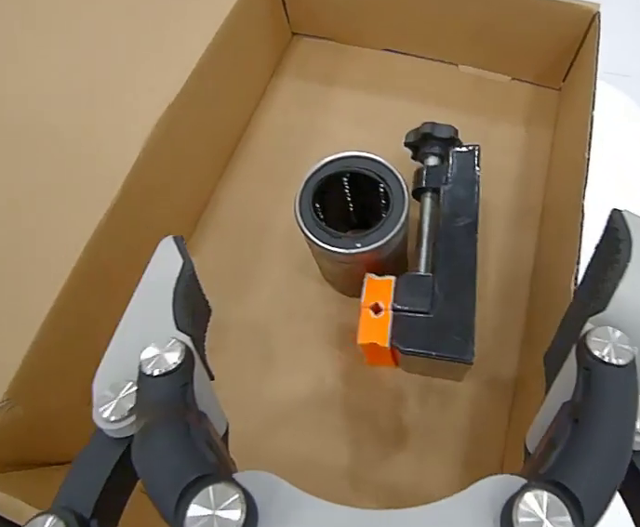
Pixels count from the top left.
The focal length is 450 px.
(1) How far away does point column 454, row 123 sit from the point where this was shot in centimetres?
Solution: Approx. 28.6 centimetres
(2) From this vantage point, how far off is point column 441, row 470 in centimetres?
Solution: Approx. 21.9 centimetres
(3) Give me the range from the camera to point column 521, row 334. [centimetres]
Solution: Approx. 23.3 centimetres
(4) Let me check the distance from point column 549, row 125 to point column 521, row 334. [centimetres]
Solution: Approx. 14.1 centimetres
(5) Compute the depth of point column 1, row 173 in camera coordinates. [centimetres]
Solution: Approx. 24.9 centimetres
